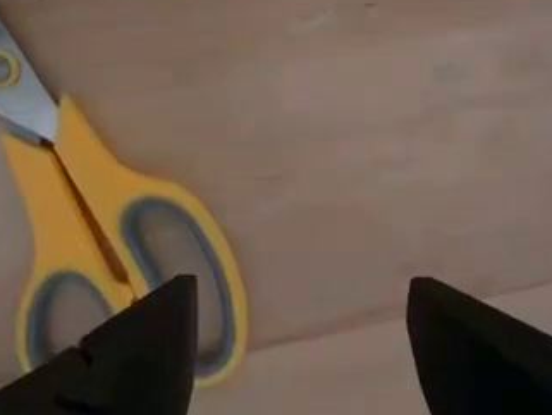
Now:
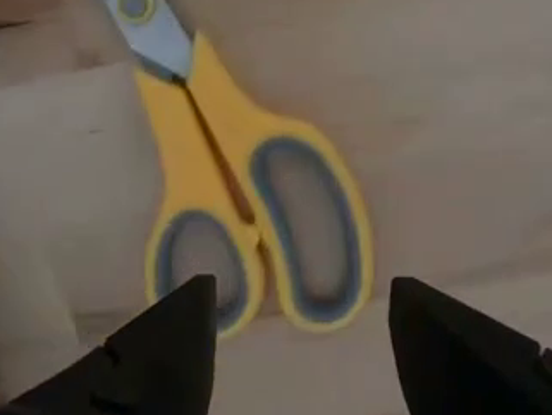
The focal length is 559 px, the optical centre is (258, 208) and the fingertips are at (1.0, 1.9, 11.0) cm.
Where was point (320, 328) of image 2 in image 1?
[200, 381]
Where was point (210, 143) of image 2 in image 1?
[80, 205]
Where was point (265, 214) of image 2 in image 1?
[138, 272]
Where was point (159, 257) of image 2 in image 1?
[31, 318]
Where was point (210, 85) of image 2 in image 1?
[78, 147]
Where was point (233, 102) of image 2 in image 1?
[101, 164]
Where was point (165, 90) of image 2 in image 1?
[33, 153]
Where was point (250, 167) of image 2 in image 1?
[120, 227]
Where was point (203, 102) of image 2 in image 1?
[71, 164]
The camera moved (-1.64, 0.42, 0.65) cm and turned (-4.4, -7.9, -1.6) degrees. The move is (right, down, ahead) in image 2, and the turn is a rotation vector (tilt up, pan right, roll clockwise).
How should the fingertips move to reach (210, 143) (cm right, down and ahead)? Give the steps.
In image 1: (80, 205)
Lens distortion: small
Without the rotation = (80, 205) rotated by (4.4, 7.9, 1.6) degrees = (162, 159)
Shift in x = 162 - 210 = -48 px
Pixels from centre = 162 - 258 = -96 px
Depth = (focal length * move right - pixels from centre * move ahead) / shift = (559 * (-1.64) - (-96) * 0.65) / (-48) = (-916.76 - (-62.4)) / (-48) = -854.36 / (-48) = 17.8 cm
Right of the camera = (x - centre x) * depth / focal length = (210 - 258) * 17.8 / 559 = -1.5 cm
Down from the camera = (y - centre y) * depth / focal length = (143 - 208) * 17.8 / 559 = -2.1 cm
Offset = (right, down, depth) - fingertips = (-1.5, -2.1, 17.8) - (1.0, 1.9, 11.0) = (-2.5, -4.0, 6.8) cm
Between the fingers? no
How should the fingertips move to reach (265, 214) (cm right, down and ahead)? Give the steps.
In image 1: (138, 272)
Lens distortion: small
Without the rotation = (138, 272) rotated by (4.4, 7.9, 1.6) degrees = (216, 226)
Shift in x = 216 - 265 = -49 px
Pixels from centre = 216 - 258 = -42 px
Depth = (focal length * move right - pixels from centre * move ahead) / shift = (559 * (-1.64) - (-42) * 0.65) / (-49) = (-916.76 - (-27.3)) / (-49) = -889.46 / (-49) = 18.2 cm
Right of the camera = (x - centre x) * depth / focal length = (265 - 258) * 18.2 / 559 = 0.2 cm
Down from the camera = (y - centre y) * depth / focal length = (214 - 208) * 18.2 / 559 = 0.2 cm
Offset = (right, down, depth) - fingertips = (0.2, 0.2, 18.2) - (1.0, 1.9, 11.0) = (-0.8, -1.7, 7.2) cm
Between the fingers? no
